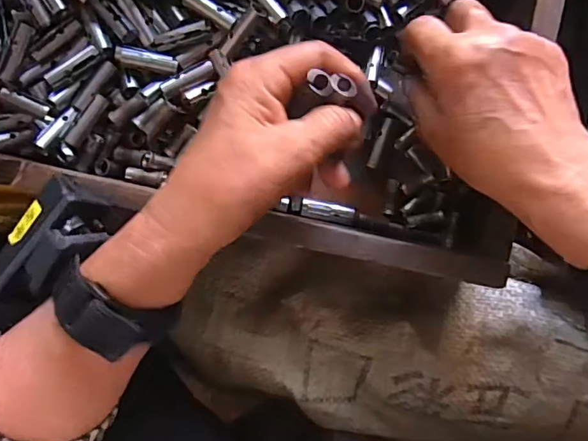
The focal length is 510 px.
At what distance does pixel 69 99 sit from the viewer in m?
0.314

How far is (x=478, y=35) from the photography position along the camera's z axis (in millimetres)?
257

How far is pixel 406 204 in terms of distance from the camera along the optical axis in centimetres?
35.5

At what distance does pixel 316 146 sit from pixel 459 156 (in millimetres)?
88

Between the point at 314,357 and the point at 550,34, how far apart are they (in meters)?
0.260

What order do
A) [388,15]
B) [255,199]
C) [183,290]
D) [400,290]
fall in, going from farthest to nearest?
[400,290], [388,15], [183,290], [255,199]

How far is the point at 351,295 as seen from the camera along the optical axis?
1.199 ft

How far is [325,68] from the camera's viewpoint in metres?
0.250

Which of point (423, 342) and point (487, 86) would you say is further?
point (423, 342)

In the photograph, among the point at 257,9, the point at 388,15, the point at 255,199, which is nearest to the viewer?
the point at 255,199

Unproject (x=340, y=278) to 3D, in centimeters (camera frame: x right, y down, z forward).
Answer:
(3.3, 4.1, 36.9)

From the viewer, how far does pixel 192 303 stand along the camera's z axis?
0.350m

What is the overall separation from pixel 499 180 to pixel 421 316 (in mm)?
132

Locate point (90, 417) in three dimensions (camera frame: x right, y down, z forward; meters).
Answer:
(-0.105, 0.101, 0.268)

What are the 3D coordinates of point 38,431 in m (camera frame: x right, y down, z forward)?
(-0.124, 0.101, 0.251)

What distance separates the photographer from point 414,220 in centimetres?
34.2

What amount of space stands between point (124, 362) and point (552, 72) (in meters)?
0.273

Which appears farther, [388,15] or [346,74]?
[388,15]

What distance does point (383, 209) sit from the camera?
35.7cm

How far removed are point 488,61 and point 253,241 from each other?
7.44 inches

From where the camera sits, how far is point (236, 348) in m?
0.362

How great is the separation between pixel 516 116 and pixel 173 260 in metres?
0.182

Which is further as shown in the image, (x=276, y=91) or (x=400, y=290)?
(x=400, y=290)
